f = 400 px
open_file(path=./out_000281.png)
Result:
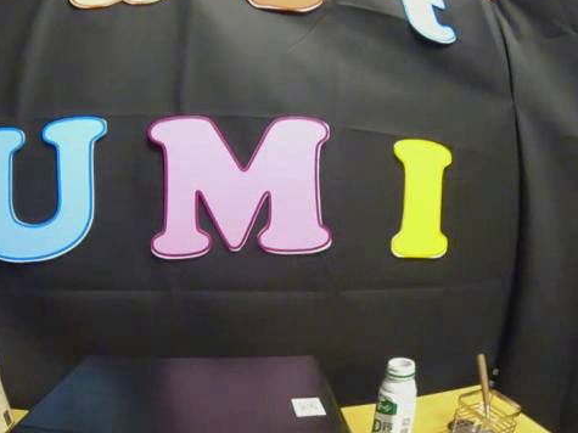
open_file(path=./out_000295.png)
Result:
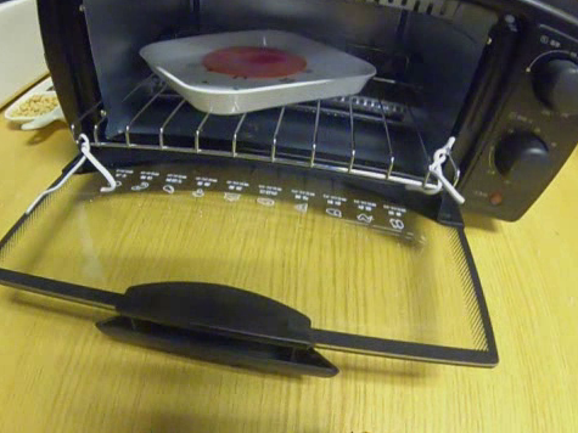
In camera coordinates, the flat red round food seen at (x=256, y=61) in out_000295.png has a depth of 28.4 centimeters.
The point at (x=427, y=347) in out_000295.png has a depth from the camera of 15.8 centimeters.
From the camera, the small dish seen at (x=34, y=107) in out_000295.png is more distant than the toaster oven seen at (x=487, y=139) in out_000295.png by 13.3 centimeters.
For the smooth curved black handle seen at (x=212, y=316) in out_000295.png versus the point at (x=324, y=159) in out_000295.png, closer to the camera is the smooth curved black handle seen at (x=212, y=316) in out_000295.png.
